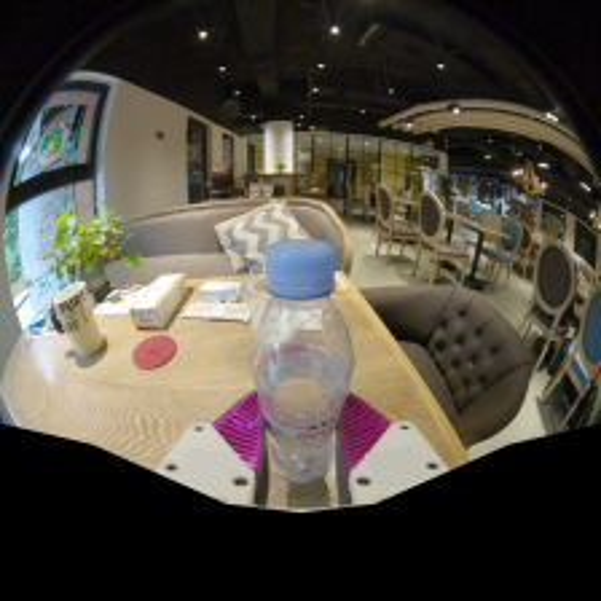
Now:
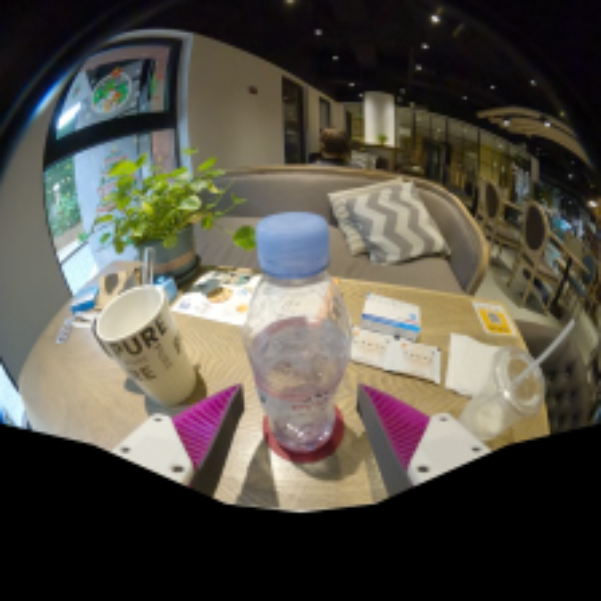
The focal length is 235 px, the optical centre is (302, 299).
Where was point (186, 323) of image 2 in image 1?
[100, 318]
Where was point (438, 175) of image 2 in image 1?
[342, 193]
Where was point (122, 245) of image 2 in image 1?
[60, 274]
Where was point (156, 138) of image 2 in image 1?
[79, 189]
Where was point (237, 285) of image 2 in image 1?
[131, 294]
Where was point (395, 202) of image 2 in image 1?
[268, 221]
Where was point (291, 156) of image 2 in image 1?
[194, 196]
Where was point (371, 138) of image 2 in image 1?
[270, 167]
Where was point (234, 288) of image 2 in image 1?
[129, 296]
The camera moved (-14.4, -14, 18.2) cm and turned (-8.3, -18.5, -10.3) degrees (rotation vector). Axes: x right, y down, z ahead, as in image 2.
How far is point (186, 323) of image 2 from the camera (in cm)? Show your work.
Same point in image 1: (100, 318)
Lens distortion: too large to triangulate
Estimated depth ≈ 36.8 cm
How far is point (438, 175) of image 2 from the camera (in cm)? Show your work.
Same point in image 1: (342, 193)
Lens distortion: too large to triangulate
Estimated depth ≈ 443.0 cm
